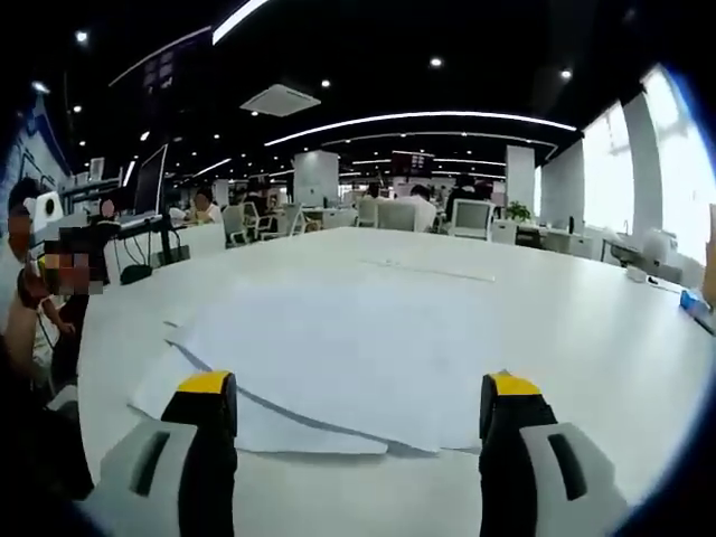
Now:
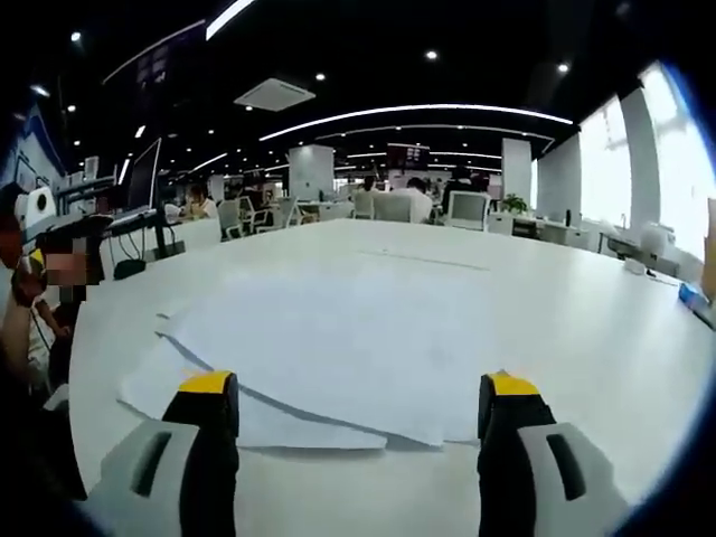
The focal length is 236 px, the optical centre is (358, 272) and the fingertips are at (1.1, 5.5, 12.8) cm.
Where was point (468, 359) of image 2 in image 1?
[468, 368]
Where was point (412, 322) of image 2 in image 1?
[414, 332]
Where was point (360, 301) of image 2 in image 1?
[363, 311]
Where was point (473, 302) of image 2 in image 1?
[475, 313]
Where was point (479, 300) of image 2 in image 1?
[480, 311]
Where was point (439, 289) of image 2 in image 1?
[441, 300]
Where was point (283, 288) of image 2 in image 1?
[288, 297]
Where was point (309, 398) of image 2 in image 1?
[313, 405]
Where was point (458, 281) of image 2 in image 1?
[460, 292]
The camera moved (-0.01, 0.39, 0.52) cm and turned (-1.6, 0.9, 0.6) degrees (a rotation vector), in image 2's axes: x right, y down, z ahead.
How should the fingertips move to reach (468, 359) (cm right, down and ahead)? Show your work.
Same point in image 1: (468, 368)
Lens distortion: too large to triangulate
Depth ≈ 17.2 cm
Right of the camera ≈ 9.2 cm
Down from the camera ≈ 7.3 cm
Offset = (right, down, depth) - fingertips = (9.2, 7.3, 17.2) - (1.1, 5.5, 12.8) = (8.1, 1.8, 4.4) cm
Between the fingers? no
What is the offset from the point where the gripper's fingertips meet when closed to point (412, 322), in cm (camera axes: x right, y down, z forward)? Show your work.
Same point in image 1: (414, 332)
Lens distortion: small
With the camera's turn undone = (414, 332) rotated by (1.6, -0.9, -0.6) degrees = (410, 324)
Disparity in x = 410 - 412 = -2 px, too small to triangulate
Depth ≈ 23.5 cm
Right of the camera ≈ 5.5 cm
Down from the camera ≈ 5.2 cm
Offset = (right, down, depth) - fingertips = (5.5, 5.2, 23.5) - (1.1, 5.5, 12.8) = (4.4, -0.3, 10.7) cm
Between the fingers? no
